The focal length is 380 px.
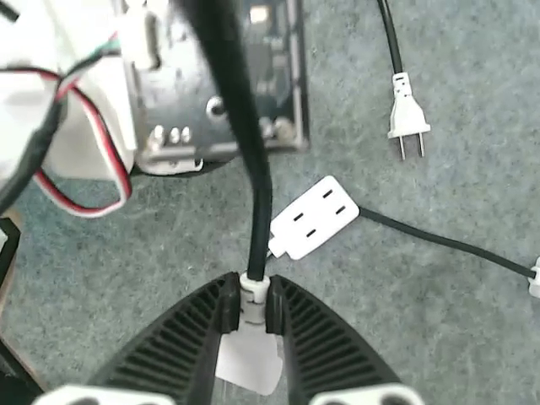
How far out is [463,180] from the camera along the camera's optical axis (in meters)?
0.254

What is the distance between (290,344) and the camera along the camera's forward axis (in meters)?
0.093

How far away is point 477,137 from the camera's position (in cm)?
25.2

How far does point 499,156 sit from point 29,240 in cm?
30.4

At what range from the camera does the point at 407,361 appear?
264 mm

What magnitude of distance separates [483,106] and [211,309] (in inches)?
9.06

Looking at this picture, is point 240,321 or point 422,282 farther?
point 422,282

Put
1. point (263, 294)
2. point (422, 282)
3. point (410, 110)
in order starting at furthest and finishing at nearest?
point (422, 282) → point (410, 110) → point (263, 294)

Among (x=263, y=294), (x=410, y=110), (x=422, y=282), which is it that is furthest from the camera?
(x=422, y=282)

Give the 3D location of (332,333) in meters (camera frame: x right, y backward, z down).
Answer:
(0.013, -0.093, 0.032)

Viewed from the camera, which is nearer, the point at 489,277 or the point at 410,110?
the point at 410,110

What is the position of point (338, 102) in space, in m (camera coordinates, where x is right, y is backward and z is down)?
(0.038, -0.240, -0.063)

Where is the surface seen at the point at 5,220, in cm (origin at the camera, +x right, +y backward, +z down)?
(-16.0, -22.3, 1.0)

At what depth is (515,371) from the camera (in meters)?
0.273

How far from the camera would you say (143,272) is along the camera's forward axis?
240 millimetres

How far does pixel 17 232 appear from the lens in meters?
0.228

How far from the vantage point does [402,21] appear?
0.783ft

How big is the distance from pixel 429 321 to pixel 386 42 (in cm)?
18.7

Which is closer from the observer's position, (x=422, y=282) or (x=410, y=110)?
(x=410, y=110)

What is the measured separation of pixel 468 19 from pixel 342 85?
0.092 meters

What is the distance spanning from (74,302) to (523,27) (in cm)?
33.7

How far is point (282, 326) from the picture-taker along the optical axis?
107 millimetres

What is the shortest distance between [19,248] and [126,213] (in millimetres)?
67
